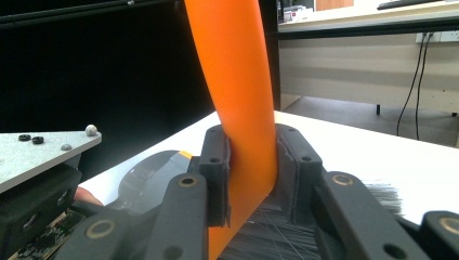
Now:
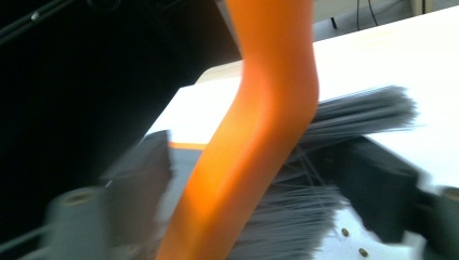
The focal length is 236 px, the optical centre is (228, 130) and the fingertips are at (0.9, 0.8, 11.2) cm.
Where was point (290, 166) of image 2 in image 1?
[260, 225]
